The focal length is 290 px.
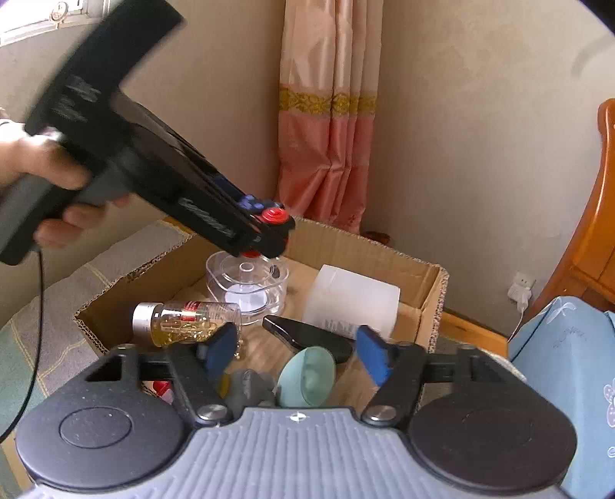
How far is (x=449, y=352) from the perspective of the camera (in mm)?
278

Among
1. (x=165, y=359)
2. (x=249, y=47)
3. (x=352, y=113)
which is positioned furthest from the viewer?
(x=352, y=113)

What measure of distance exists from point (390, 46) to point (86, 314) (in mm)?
979

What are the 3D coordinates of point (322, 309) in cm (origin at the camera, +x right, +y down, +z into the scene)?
(2.0, 4.1, 25.5)

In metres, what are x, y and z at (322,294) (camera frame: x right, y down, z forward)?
(0.020, 0.029, 0.259)

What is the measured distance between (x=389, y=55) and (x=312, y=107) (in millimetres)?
407

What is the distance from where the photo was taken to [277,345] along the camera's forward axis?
259 mm

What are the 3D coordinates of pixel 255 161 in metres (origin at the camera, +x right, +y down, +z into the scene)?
(-0.118, -0.271, 0.715)

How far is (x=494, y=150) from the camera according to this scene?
67.1 cm

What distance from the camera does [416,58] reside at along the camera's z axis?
0.653 meters

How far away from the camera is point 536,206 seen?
0.663 m

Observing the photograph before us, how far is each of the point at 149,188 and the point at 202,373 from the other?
0.080 metres

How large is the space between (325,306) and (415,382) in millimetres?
187

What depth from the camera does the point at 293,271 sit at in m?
0.353

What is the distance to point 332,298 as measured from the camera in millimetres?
255

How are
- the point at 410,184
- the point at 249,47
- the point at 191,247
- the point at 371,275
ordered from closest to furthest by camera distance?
the point at 191,247
the point at 371,275
the point at 249,47
the point at 410,184

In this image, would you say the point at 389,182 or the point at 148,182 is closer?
the point at 148,182

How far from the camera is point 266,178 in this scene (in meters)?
0.794

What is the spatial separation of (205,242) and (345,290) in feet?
0.533

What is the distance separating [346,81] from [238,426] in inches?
25.69

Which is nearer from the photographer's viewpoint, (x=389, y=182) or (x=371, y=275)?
(x=371, y=275)

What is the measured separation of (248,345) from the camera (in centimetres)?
25.5

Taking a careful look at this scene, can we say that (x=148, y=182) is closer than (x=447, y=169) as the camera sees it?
Yes
